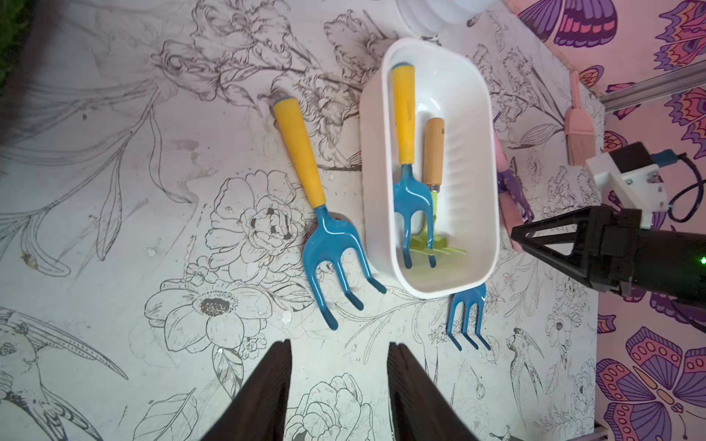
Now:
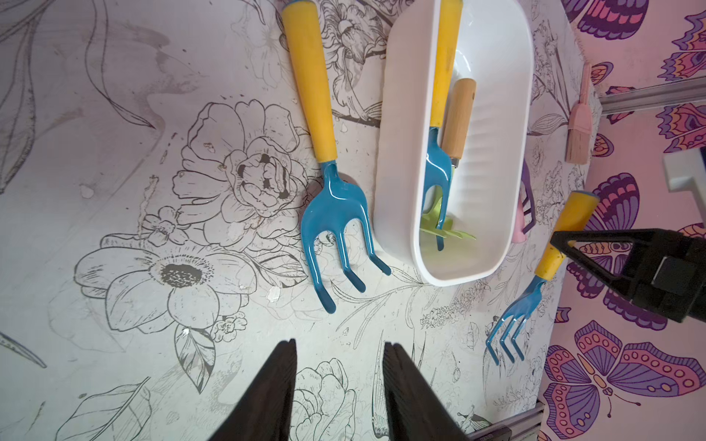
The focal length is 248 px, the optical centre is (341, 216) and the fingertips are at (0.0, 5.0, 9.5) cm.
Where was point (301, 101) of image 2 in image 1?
[294, 164]
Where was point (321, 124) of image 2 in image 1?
[309, 178]
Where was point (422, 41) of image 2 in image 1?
[379, 105]
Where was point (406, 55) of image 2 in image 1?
[371, 113]
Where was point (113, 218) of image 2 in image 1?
[168, 268]
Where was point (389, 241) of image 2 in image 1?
[382, 264]
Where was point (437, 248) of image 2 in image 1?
[430, 265]
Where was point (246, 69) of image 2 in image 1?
[251, 150]
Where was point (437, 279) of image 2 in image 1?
[422, 292]
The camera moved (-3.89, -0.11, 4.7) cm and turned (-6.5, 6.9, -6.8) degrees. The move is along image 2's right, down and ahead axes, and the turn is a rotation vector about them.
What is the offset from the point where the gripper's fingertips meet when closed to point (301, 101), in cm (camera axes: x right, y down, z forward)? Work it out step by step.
Match in image 1: (294, 164)
Lens distortion: small
Without the rotation = (294, 164) rotated by (6.5, -6.9, 6.8) degrees = (269, 124)
Shift in x = 269 - 301 = -32 px
Pixels from centre = 269 - 341 = -72 px
Depth = (focal length × move right - pixels from centre × move ahead) / shift = (248 × (-3.89) - (-72) × 4.7) / (-32) = (-964.72 - (-338.4)) / (-32) = -626.32 / (-32) = 19.6 cm
Right of the camera ≈ -3.1 cm
Down from the camera ≈ -8.5 cm
From the fingertips = (right, down, depth) - fingertips = (-3.1, -8.5, 19.6) - (0.0, 5.0, 9.5) = (-3.1, -13.5, 10.1) cm
Between the fingers? no
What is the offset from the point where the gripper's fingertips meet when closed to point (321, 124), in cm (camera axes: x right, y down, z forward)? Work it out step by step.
Match in image 1: (309, 178)
Lens distortion: small
Without the rotation = (309, 178) rotated by (6.5, -6.9, 6.8) degrees = (284, 142)
Shift in x = 284 - 321 = -37 px
Pixels from centre = 284 - 341 = -57 px
Depth = (focal length × move right - pixels from centre × move ahead) / shift = (248 × (-3.89) - (-57) × 4.7) / (-37) = (-964.72 - (-267.9)) / (-37) = -696.82 / (-37) = 18.8 cm
Right of the camera ≈ -1.5 cm
Down from the camera ≈ -6.5 cm
From the fingertips = (right, down, depth) - fingertips = (-1.5, -6.5, 18.8) - (0.0, 5.0, 9.5) = (-1.5, -11.5, 9.3) cm
Between the fingers? no
